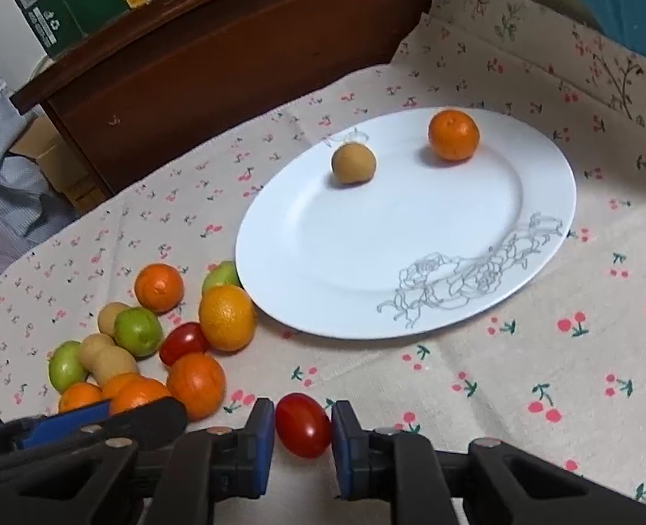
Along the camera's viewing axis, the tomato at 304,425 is 14.4 centimetres out.
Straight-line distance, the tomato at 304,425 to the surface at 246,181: 26.6 centimetres.
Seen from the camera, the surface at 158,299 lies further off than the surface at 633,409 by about 13.9 centimetres.
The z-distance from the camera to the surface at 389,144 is 32.5 centimetres.
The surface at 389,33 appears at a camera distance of 43.4 centimetres.
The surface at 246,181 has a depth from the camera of 37.5 centimetres.
